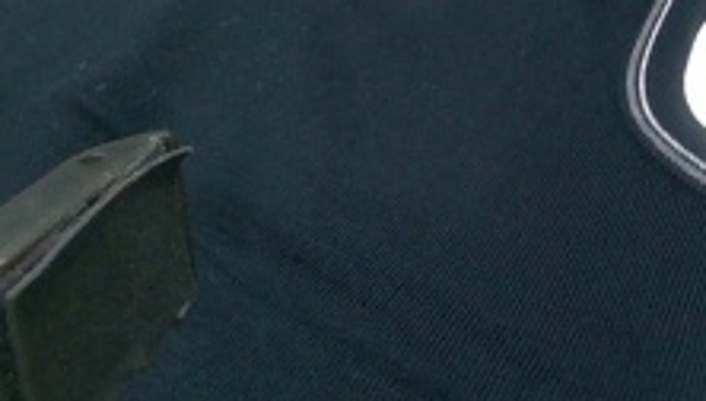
Estimate the camera's range to the vest @ x=405, y=151.
23 cm.

How much more distant than point x=558, y=326 is point x=100, y=7?
17 cm.

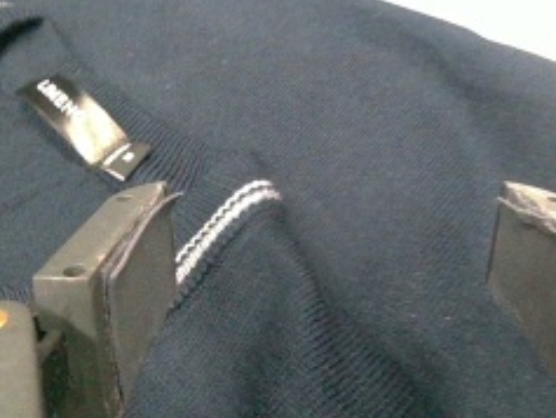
Estimate the camera's range to the small black label @ x=78, y=120.
19 cm.

How much more distant than point x=498, y=348 is point x=287, y=275?
3 cm.

